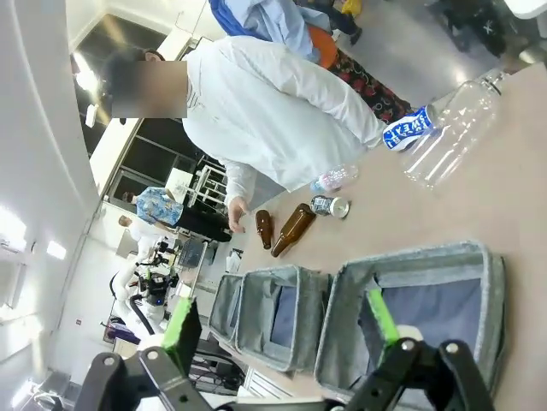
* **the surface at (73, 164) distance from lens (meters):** 3.35
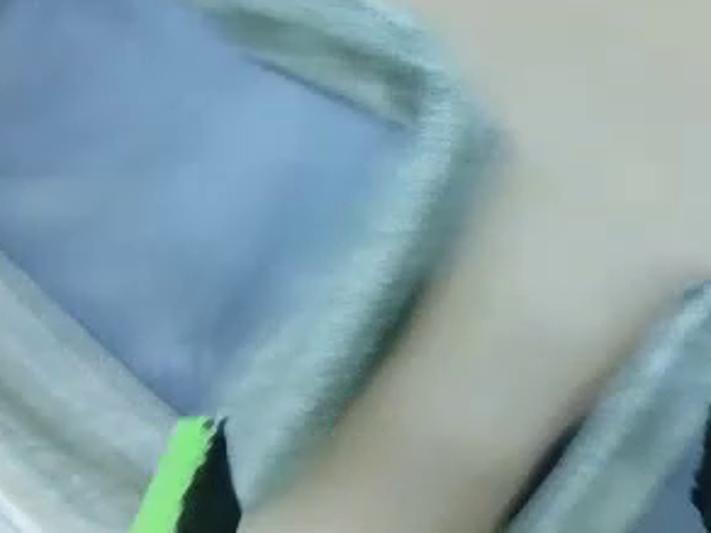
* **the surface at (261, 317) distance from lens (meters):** 0.37
